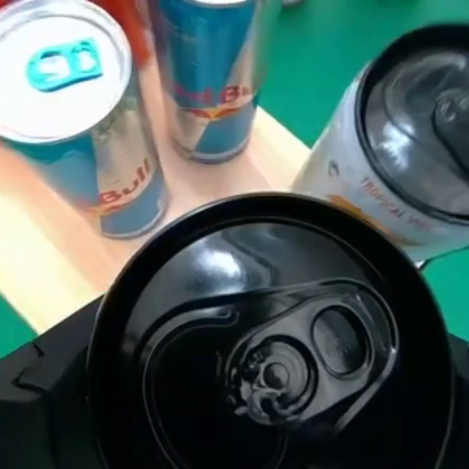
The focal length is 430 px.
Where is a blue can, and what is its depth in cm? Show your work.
Pixel: (54, 97)
Endpoints: (32, 164), (130, 58)
Size in pixels = √((130 - 32)² + (164 - 58)²) = 144 px
True size ≈ 4.7 cm
Distance = focal length · true size / size in pixels = 430 · 4.7 / 144 = 14.0 cm
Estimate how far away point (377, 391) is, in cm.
7.2
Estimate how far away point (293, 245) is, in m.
0.078
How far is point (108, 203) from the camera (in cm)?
17.8
